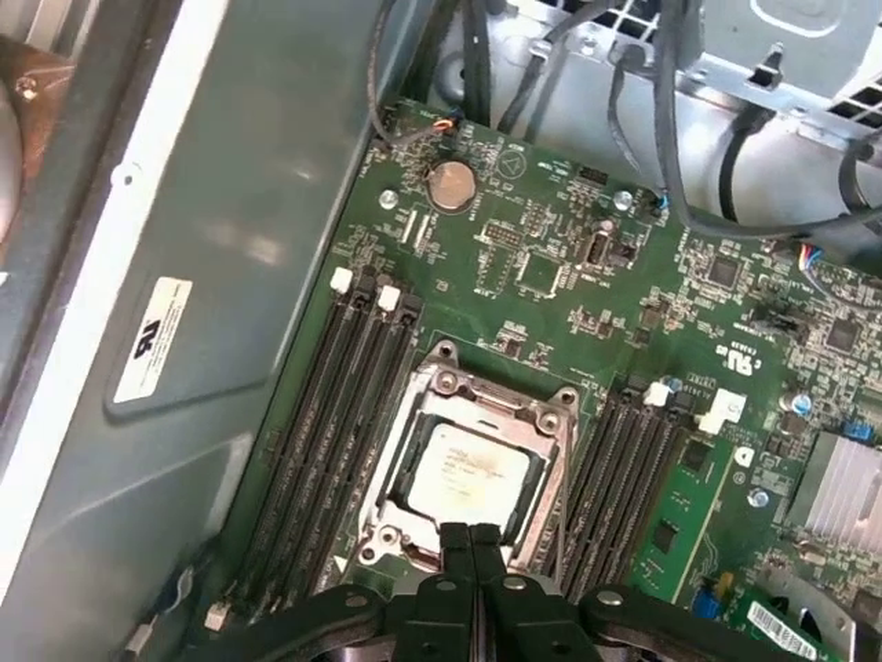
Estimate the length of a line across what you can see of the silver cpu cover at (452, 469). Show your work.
Actual size ~ 7.7 cm
Opposite edges: (385, 444), (553, 506)
Size in the image = sqrt((553 - 385)**2 + (506 - 444)**2) = 179 px
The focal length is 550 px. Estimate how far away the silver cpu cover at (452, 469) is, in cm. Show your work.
Depth = focal length * actual size / size in the image = 550 * 7.7 / 179 = 23.7 cm
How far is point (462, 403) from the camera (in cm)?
22.8
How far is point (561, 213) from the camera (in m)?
0.235
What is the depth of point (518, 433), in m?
0.227
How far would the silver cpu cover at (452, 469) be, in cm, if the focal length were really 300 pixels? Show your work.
Depth = focal length * actual size / size in the image = 300 * 7.7 / 179 = 12.9 cm
